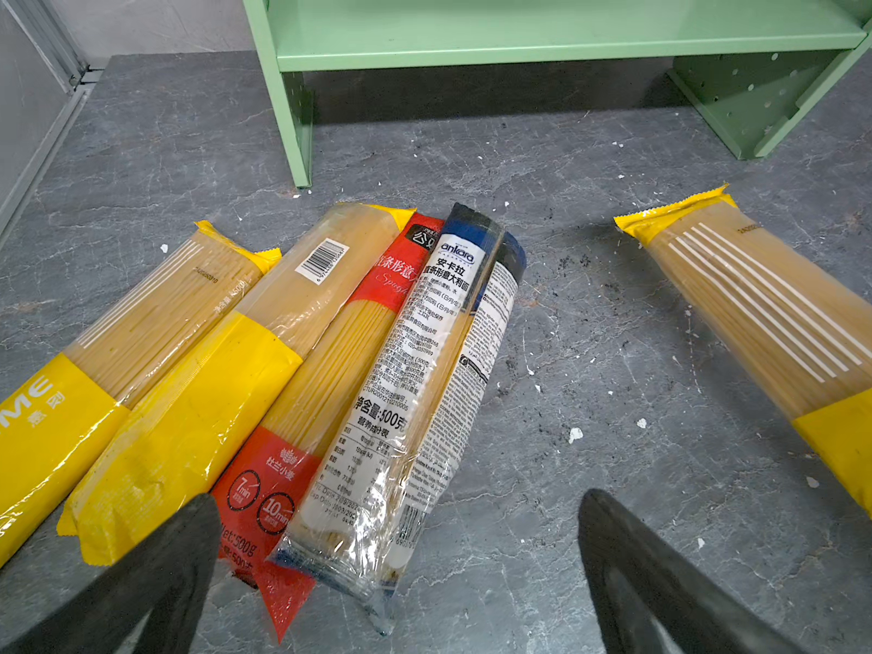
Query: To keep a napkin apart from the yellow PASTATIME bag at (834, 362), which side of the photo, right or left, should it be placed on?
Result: left
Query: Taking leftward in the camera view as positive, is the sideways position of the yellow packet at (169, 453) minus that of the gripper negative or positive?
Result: positive
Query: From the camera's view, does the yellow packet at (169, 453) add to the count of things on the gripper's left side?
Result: yes
